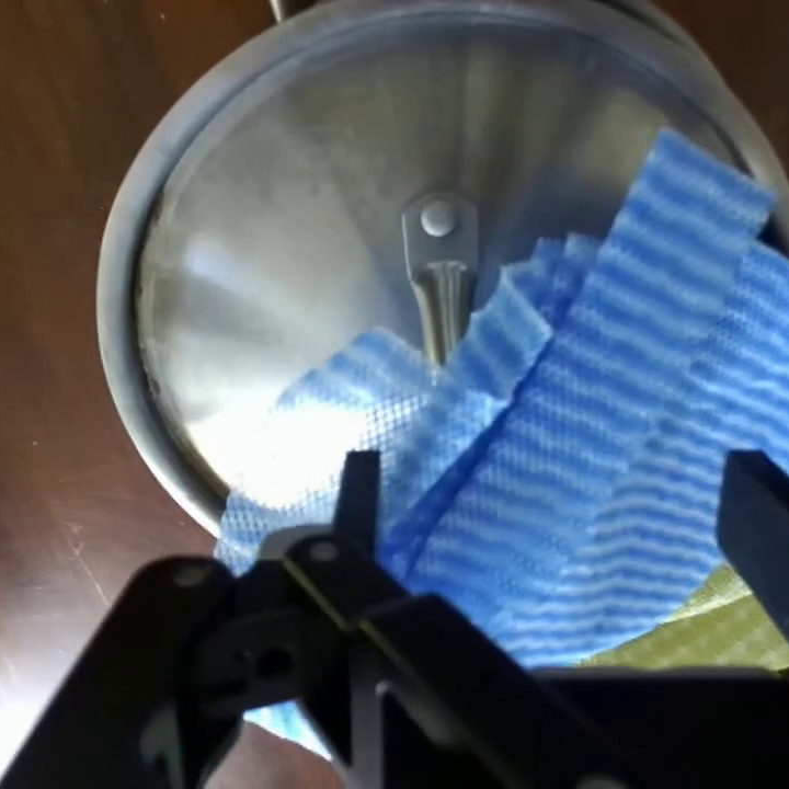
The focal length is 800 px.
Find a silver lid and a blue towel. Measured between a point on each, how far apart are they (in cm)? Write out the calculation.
Silver lid: pixel (393, 102), depth: about 18.8 cm
Blue towel: pixel (661, 349), depth: about 18.2 cm
Gap across the image: about 8.4 cm
Depth gap = 18.8 - 18.2 = 0.6 cm
Total distance = sqrt(gap across the image^2 + depth gap^2) = sqrt(8.4^2 + 0.6^2) = 8.4 cm
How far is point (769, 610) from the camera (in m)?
0.14
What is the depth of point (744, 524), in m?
0.15
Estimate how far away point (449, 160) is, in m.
0.19
